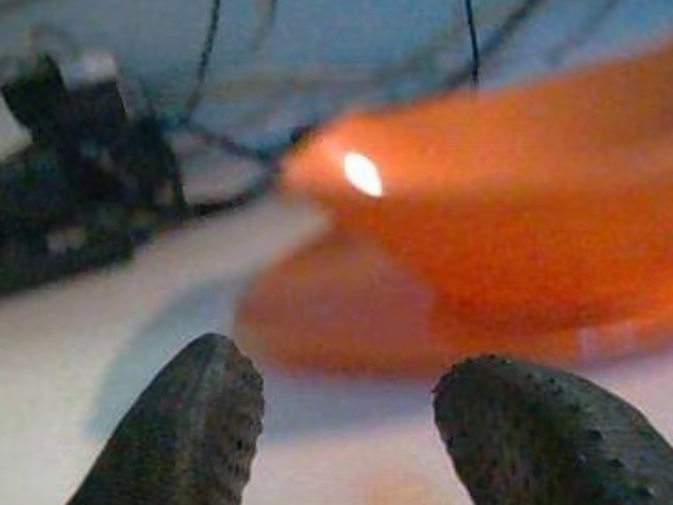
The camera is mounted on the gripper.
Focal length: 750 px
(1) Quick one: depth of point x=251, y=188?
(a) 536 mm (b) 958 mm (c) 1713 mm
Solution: (a) 536 mm
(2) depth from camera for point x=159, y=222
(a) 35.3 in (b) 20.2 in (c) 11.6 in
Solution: (b) 20.2 in
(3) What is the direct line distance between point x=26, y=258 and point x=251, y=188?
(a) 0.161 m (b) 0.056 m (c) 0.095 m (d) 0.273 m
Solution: (a) 0.161 m
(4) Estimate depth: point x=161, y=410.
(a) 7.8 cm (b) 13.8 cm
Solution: (a) 7.8 cm
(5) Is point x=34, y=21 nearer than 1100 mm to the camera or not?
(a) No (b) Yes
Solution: (b) Yes
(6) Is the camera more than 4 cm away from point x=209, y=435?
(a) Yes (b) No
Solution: (a) Yes
